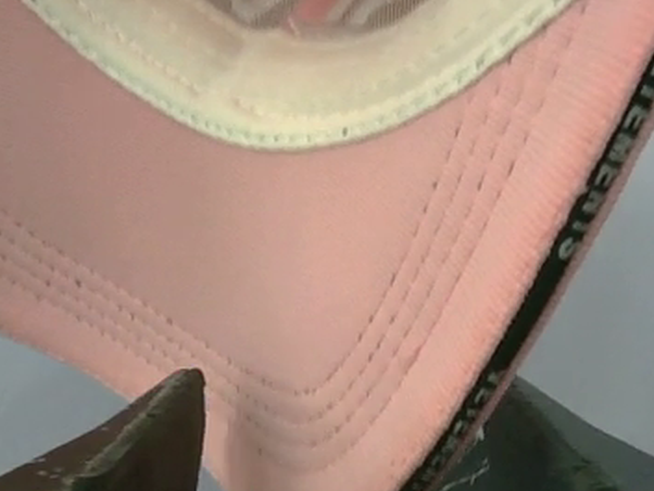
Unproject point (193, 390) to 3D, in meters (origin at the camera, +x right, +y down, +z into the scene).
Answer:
(-0.026, 0.028, 0.140)

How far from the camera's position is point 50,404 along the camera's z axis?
68.0 cm

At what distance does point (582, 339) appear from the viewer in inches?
25.12

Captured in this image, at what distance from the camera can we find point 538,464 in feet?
0.347

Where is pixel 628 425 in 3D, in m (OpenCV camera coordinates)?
(0.276, 0.164, 0.643)

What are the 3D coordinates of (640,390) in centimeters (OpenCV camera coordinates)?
(27.2, 12.5, 61.3)

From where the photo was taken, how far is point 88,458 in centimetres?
9.6

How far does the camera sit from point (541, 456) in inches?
4.07

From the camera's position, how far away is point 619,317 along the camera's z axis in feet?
1.959

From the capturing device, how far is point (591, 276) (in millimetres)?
600

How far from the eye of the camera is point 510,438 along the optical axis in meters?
0.124

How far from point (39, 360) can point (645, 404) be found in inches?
21.58

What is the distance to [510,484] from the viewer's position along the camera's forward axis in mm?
125
